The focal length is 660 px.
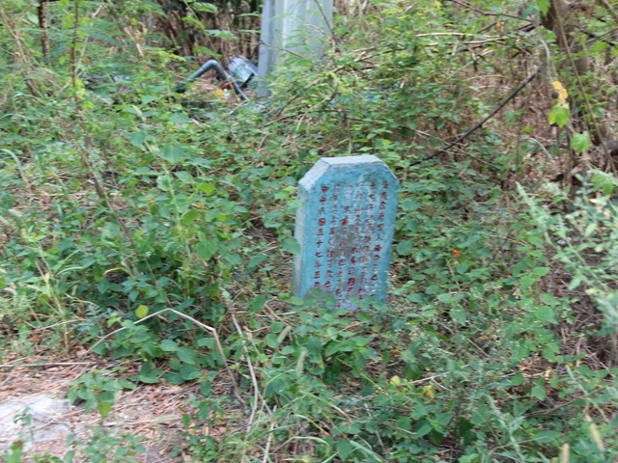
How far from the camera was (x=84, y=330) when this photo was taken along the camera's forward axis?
3031mm

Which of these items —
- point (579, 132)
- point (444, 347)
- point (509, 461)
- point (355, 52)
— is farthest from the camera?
point (355, 52)

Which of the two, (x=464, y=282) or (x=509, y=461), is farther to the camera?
(x=464, y=282)

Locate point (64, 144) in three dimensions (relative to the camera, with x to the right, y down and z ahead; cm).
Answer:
(-160, -57, 432)

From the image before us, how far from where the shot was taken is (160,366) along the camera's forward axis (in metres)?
2.96

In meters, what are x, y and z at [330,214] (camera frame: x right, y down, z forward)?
(0.11, -0.08, 3.29)

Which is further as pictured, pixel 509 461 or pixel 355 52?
pixel 355 52

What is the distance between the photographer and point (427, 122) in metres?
4.36

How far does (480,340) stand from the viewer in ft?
9.74

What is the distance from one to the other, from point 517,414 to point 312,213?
1.33 m

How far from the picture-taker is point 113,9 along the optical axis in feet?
16.9

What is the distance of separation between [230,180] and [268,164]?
0.50 meters

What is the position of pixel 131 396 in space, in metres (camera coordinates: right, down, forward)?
(-0.75, 0.70, 2.79)

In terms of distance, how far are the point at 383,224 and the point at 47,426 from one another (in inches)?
72.0

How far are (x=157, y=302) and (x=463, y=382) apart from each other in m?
1.38

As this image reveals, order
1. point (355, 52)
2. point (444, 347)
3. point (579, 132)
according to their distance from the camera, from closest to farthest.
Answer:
point (444, 347) → point (579, 132) → point (355, 52)

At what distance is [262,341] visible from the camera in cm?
290

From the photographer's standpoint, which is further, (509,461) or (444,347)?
(444,347)

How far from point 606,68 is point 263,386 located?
9.85 ft

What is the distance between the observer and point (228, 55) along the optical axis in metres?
7.47

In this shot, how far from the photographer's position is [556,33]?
3784 millimetres

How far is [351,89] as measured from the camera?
174 inches

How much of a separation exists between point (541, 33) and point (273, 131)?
1.74 meters
